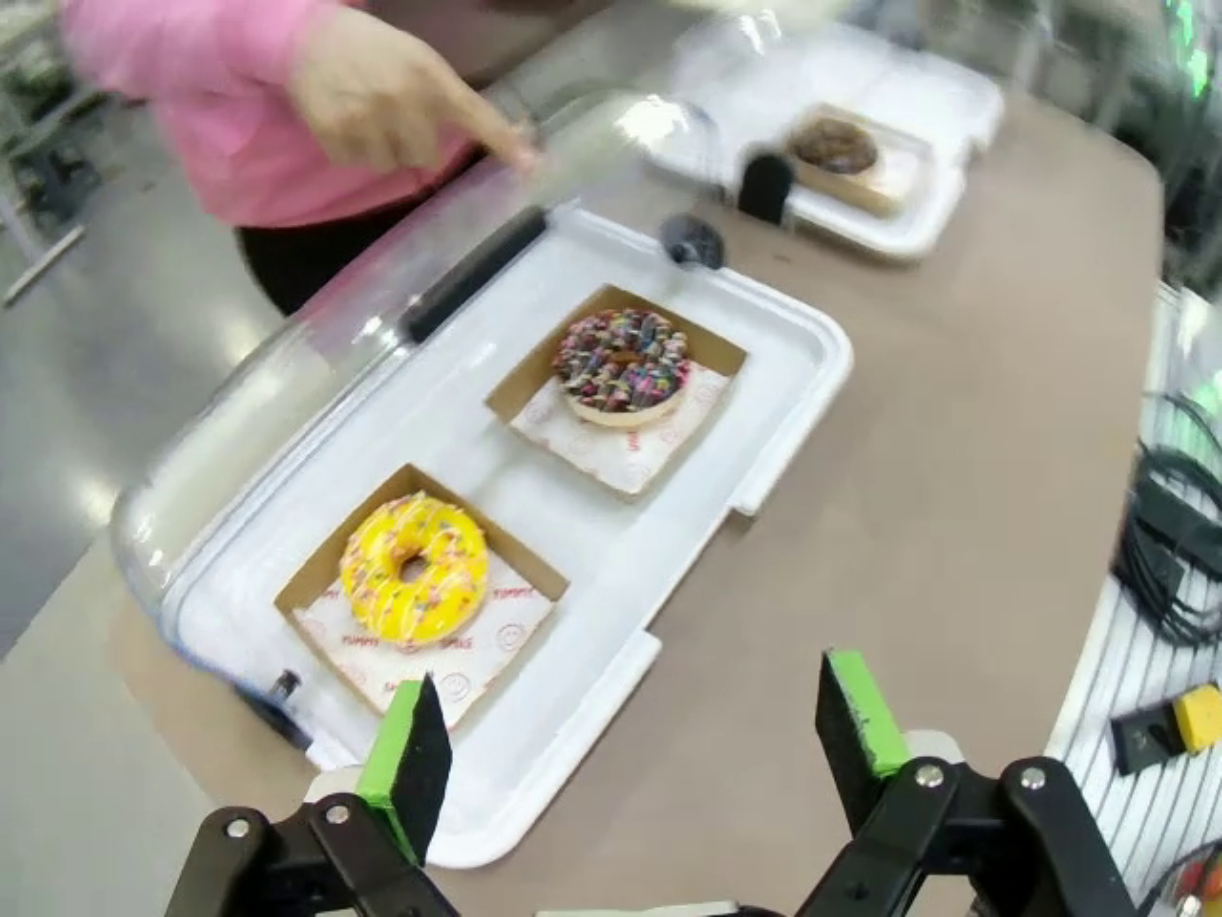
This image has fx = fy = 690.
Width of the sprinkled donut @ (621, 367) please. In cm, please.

~9 centimeters.

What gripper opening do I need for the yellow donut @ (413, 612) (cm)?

~9 centimeters.

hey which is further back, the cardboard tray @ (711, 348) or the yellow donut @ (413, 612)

The cardboard tray.

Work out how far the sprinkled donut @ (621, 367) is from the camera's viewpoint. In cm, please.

~47 centimeters.

